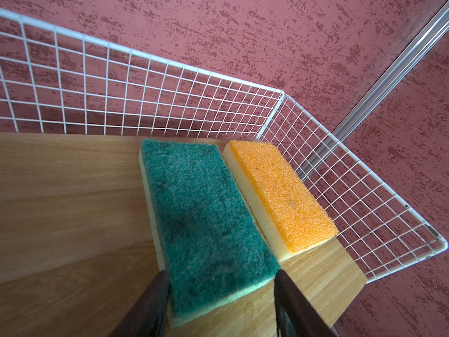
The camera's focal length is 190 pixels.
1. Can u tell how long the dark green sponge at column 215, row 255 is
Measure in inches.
4.5
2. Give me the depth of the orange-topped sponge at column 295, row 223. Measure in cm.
16.1
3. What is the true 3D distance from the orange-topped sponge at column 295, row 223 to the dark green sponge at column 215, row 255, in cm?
8.2
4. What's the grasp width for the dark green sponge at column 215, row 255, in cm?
6.8
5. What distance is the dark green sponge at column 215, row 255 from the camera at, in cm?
11.1
